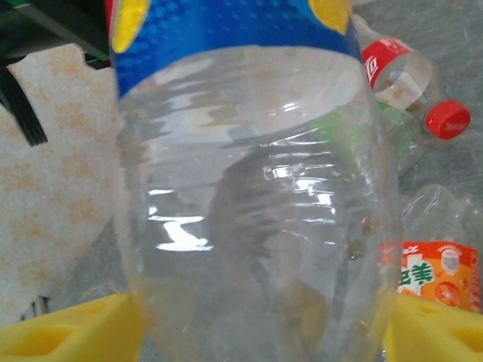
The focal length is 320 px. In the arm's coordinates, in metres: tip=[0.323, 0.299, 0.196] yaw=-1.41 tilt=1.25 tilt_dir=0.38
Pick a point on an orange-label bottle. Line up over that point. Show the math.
Orange-label bottle: at (439, 269)
Where the gripper would land: (261, 308)
Offset right in the image ≈ 0.046 m
Offset up in the image ≈ 0.050 m
Image right, in the arm's axes = (cos(yaw), sin(yaw)) = (cos(-1.41), sin(-1.41)) = (0.160, -0.987)
Image up, in the arm's axes = (-sin(yaw), cos(yaw)) = (0.987, 0.160)
Move = offset right × image right + offset up × image up = 0.046 × (0.160, -0.987) + 0.050 × (0.987, 0.160) = (0.057, -0.037) m
Target = tip + move = (0.323, 0.299) + (0.057, -0.037) = (0.380, 0.262) m
Length of the move = √(0.057² + (-0.037)²) = 0.068 m
Already lined up (within 0.02 m)? 0.068 ≥ 0.02, so no
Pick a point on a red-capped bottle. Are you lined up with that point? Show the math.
Red-capped bottle: at (401, 79)
Where the gripper would land: (261, 308)
Offset right in the image ≈ 0.078 m
Offset up in the image ≈ 0.232 m
Image right, in the arm's axes = (cos(yaw), sin(yaw)) = (cos(-1.41), sin(-1.41)) = (0.160, -0.987)
Image up, in the arm's axes = (-sin(yaw), cos(yaw)) = (0.987, 0.160)
Move = offset right × image right + offset up × image up = 0.078 × (0.160, -0.987) + 0.232 × (0.987, 0.160) = (0.241, -0.040) m
Target = tip + move = (0.323, 0.299) + (0.241, -0.040) = (0.564, 0.259) m
Length of the move = √(0.241² + (-0.040)²) = 0.244 m
Lined up (within 0.02 m)? 0.244 ≥ 0.02, so no
